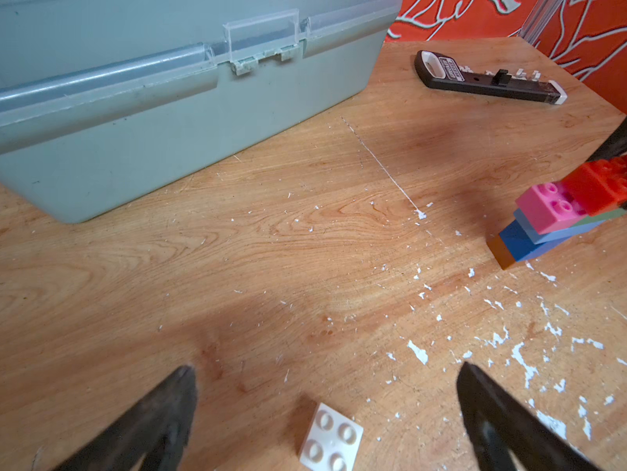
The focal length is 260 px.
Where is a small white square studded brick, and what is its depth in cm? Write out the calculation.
Pixel: (333, 437)
Edges: (307, 433), (357, 451)
Size in pixels = sqrt((357 - 307)**2 + (451 - 433)**2) = 53 px
Real size ~ 3.3 cm
Distance = focal length * real size / size in pixels = 260 * 3.3 / 53 = 16.2 cm
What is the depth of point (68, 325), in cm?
19.6
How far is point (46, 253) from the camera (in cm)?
22.1
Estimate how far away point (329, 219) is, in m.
0.28
